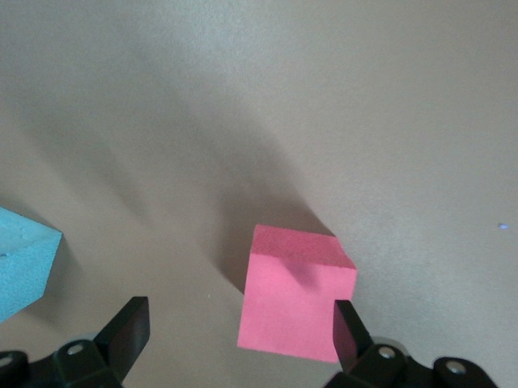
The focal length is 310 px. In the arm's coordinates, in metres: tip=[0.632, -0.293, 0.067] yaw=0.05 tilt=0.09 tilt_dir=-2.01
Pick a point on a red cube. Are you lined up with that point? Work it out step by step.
Red cube: pixel (295, 303)
Spot straight below the gripper: (244, 304)
Offset right in the image ≈ 0.028 m
Offset up in the image ≈ 0.001 m
Image right, in the arm's axes = (cos(yaw), sin(yaw)) = (cos(0.05), sin(0.05)) = (0.999, 0.050)
Image up, in the arm's axes = (-sin(yaw), cos(yaw)) = (-0.050, 0.999)
Move = offset right × image right + offset up × image up = 0.028 × (0.999, 0.050) + 0.001 × (-0.050, 0.999) = (0.028, 0.002) m
New position = tip + move = (0.632, -0.293) + (0.028, 0.002) = (0.660, -0.291) m
Length of the move = √(0.028² + 0.002²) = 0.028 m
Lined up (within 0.02 m)? 0.028 ≥ 0.02, so no
